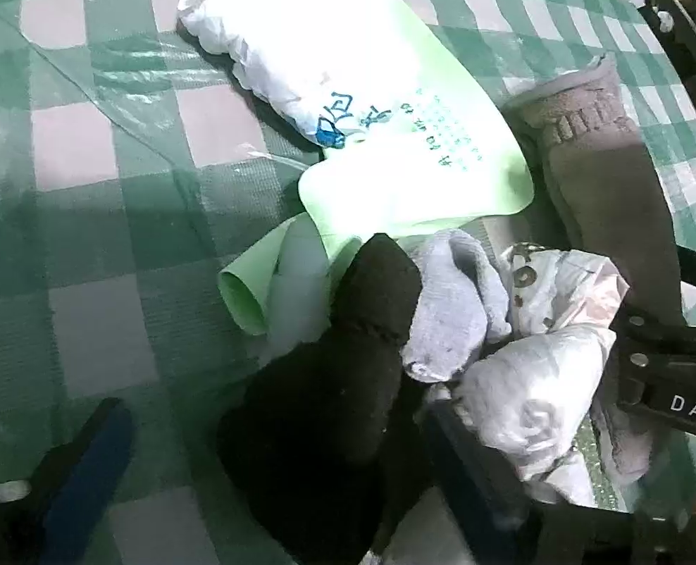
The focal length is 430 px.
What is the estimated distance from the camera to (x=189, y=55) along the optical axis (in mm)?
149

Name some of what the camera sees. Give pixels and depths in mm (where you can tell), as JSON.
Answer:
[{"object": "black sock", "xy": [334, 411], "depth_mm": 99}, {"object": "white crumpled bag", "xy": [263, 36], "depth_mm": 127}, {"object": "light grey sock", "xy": [454, 304], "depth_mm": 126}, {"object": "light green bag", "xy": [404, 149]}]

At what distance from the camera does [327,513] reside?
98 millimetres

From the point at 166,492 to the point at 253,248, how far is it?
0.08 meters

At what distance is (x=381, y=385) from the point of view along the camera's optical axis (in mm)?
104

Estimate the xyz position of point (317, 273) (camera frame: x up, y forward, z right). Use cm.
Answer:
(0.3, 13.2, -0.9)

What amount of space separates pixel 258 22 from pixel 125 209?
3.13 inches

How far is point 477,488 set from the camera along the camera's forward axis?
7.9 centimetres

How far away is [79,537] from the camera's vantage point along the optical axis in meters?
0.07

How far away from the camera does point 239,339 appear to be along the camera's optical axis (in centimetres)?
13.6

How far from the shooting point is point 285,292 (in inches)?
5.13

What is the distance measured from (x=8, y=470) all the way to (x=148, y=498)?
45 millimetres

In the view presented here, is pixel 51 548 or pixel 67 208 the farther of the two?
pixel 67 208

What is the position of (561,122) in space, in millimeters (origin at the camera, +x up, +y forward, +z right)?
(71, 169, 99)

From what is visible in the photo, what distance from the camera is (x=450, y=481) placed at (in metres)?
0.09

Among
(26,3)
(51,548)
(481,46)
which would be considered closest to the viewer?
(51,548)

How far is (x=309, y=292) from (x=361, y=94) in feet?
0.23

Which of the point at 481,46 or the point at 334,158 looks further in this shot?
the point at 481,46
